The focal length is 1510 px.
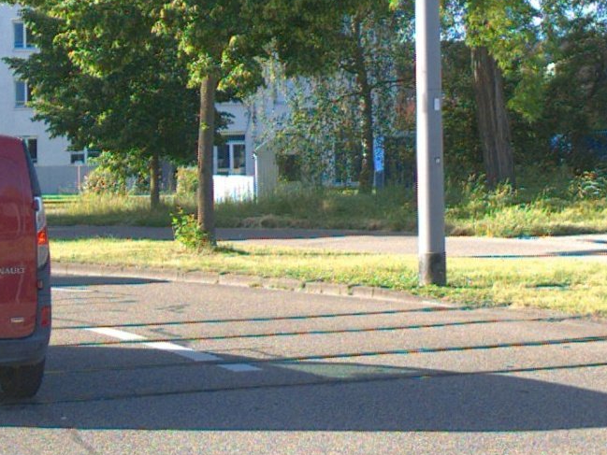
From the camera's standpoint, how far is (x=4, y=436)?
29.0ft

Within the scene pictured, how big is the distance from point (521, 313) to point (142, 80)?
991 inches

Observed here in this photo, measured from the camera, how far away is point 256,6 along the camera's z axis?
2276cm

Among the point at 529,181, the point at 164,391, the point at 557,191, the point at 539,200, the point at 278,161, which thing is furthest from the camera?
the point at 278,161

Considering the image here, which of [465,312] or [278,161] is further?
[278,161]

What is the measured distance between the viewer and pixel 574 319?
1520 cm

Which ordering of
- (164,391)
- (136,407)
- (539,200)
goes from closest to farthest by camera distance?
(136,407)
(164,391)
(539,200)

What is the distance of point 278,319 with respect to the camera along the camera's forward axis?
15437 millimetres

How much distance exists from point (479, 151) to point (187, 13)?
2003 cm

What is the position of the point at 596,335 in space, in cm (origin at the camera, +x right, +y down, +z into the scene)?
(267, 94, 1392)

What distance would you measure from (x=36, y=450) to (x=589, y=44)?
3100 cm

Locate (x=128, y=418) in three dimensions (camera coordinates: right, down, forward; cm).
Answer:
(-108, 113, 936)

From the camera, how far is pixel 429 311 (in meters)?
16.2

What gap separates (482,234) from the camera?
28809 millimetres

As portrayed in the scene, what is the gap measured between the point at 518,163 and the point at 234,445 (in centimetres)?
3459

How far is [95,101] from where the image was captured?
37253mm

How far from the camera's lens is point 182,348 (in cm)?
1303

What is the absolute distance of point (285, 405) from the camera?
9.85 metres

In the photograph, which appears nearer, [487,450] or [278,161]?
[487,450]

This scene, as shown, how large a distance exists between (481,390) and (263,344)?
329 centimetres

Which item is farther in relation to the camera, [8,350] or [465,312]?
[465,312]

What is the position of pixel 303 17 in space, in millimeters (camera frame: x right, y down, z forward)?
(-7, -3201, 23962)

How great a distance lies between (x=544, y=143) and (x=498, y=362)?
107 feet
